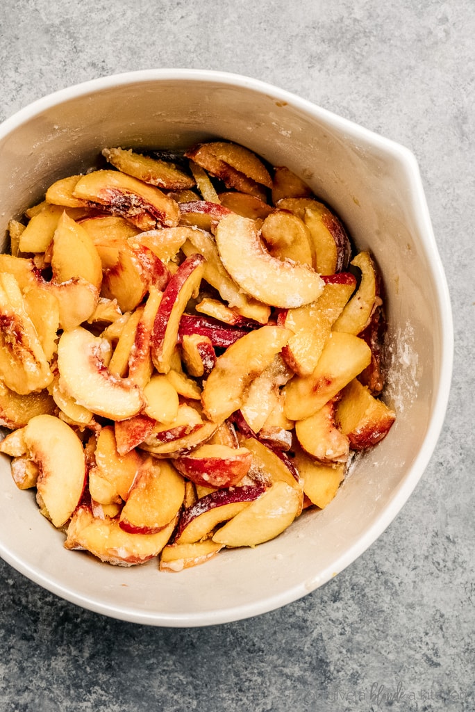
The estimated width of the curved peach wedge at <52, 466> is 24 millimetres.
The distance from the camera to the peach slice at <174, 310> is 458 millimetres.
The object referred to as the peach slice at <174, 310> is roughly 62 millimetres long.
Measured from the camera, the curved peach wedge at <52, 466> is 458 millimetres away.
